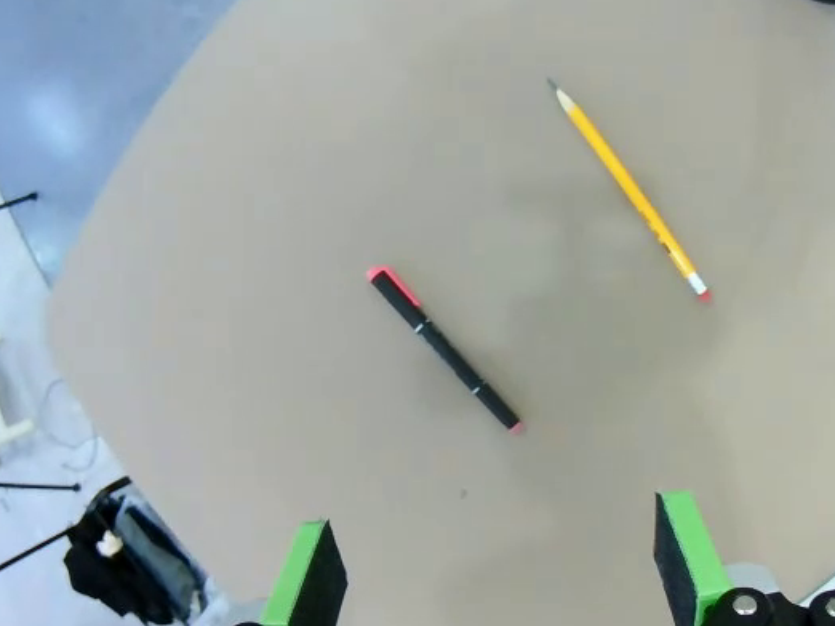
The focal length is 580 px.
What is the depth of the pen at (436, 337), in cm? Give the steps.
Actual size ≈ 13.7 cm
Opposite edges: (374, 268), (519, 430)
Size in the image = √((519 − 374)² + (430 − 268)²) = 217 px
Distance = focal length × actual size / size in the image = 580 × 13.7 / 217 = 36.6 cm
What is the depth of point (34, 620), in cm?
193.7
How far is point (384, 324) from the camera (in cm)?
37.2
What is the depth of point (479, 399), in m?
0.369
